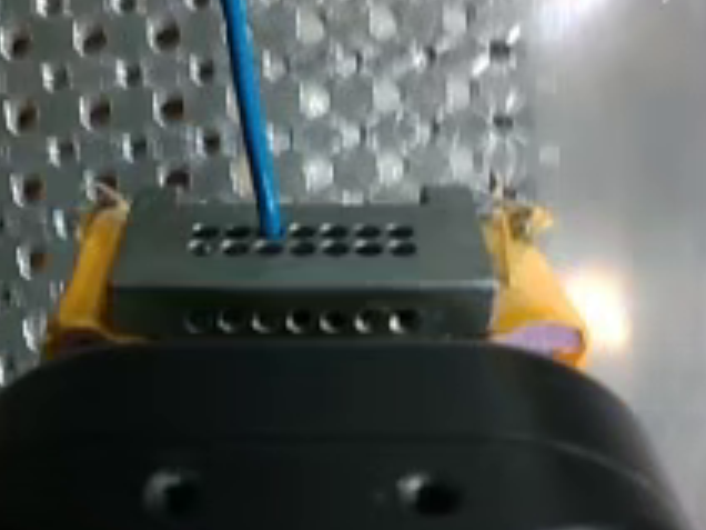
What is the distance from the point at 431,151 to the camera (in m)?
0.277

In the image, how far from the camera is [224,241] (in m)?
0.110

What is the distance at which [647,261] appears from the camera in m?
0.284

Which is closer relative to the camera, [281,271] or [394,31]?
[281,271]

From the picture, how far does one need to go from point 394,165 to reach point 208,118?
0.053 meters

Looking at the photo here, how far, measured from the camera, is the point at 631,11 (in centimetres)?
28.1

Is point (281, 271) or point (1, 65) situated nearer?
point (281, 271)

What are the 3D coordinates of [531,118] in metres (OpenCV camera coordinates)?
(0.048, -0.040, 0.280)

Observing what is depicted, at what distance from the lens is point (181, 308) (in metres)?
0.103

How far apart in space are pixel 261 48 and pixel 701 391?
0.506ft

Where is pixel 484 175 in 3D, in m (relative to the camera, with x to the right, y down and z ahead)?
(0.036, -0.025, 0.279)

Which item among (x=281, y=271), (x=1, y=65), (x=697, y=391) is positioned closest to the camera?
(x=281, y=271)

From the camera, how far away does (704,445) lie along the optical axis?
0.287 meters

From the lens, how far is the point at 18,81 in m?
0.266

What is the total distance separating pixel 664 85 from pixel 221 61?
0.121m

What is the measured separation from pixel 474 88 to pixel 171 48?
84 mm

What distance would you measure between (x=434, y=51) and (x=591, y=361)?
0.096 meters

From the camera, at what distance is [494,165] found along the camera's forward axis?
27.9 cm

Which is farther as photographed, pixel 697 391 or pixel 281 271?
pixel 697 391

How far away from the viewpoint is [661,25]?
0.282 m

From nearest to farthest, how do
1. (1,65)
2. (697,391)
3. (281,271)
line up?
(281,271) < (1,65) < (697,391)

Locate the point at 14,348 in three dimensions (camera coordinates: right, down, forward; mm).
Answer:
(-93, 23, 268)

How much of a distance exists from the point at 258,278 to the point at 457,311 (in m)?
0.021
